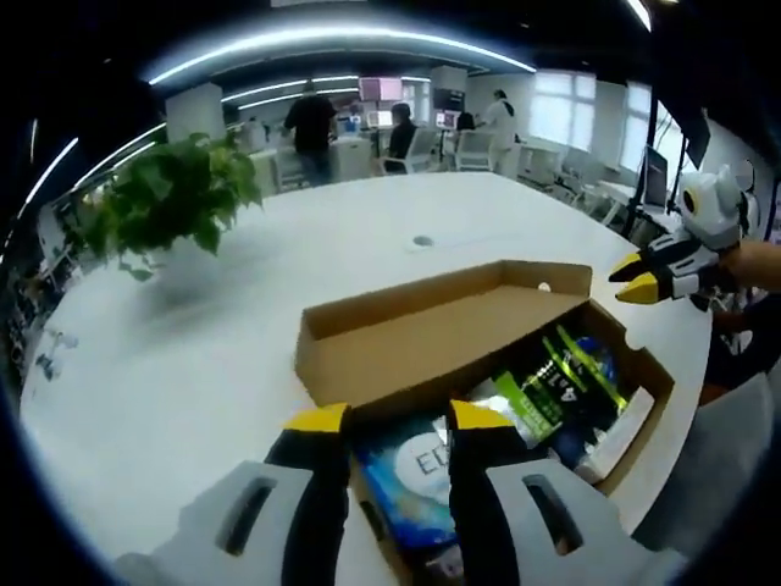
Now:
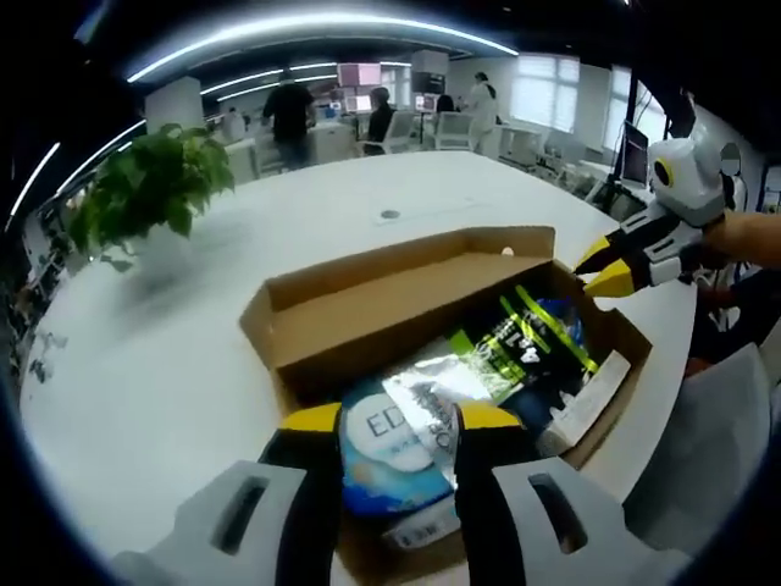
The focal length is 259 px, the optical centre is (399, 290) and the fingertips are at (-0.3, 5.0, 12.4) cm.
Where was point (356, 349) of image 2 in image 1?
[411, 391]
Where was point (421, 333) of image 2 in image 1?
[472, 376]
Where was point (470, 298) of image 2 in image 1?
[518, 341]
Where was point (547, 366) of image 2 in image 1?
[583, 405]
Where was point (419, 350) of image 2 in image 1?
[468, 392]
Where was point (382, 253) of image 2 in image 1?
[423, 286]
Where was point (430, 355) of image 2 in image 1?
[478, 396]
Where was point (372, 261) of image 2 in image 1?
[414, 294]
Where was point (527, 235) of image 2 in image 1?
[564, 272]
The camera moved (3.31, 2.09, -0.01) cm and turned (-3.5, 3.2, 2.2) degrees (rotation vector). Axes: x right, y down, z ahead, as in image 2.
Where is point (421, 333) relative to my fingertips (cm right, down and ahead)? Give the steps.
Match in image 1: (472, 376)
Lens distortion: too large to triangulate
Depth ≈ 20.5 cm
Right of the camera = (x - centre x) · depth / focal length = (421 - 399) · 20.5 / 259 = 1.7 cm
Down from the camera = (y - centre y) · depth / focal length = (333 - 290) · 20.5 / 259 = 3.4 cm
From the fingertips = (right, down, depth) - fingertips = (1.7, 3.4, 20.5) - (-0.3, 5.0, 12.4) = (2.0, -1.6, 8.1) cm
Between the fingers? no
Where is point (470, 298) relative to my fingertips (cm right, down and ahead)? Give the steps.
Match in image 1: (518, 341)
Lens distortion: too large to triangulate
Depth ≈ 21.1 cm
Right of the camera = (x - centre x) · depth / focal length = (470 - 399) · 21.1 / 259 = 5.8 cm
Down from the camera = (y - centre y) · depth / focal length = (298 - 290) · 21.1 / 259 = 0.7 cm
From the fingertips = (right, down, depth) - fingertips = (5.8, 0.7, 21.1) - (-0.3, 5.0, 12.4) = (6.1, -4.3, 8.7) cm
Between the fingers? no
